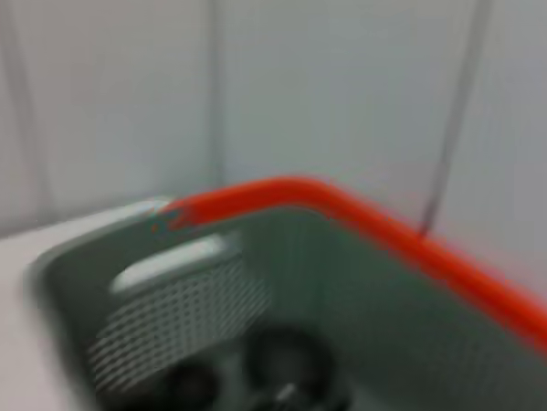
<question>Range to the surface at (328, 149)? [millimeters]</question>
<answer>approx. 529 millimetres</answer>
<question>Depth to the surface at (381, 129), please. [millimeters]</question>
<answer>approx. 456 millimetres</answer>
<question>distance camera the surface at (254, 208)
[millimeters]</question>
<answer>approx. 464 millimetres</answer>
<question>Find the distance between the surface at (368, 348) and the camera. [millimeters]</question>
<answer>approx. 475 millimetres</answer>
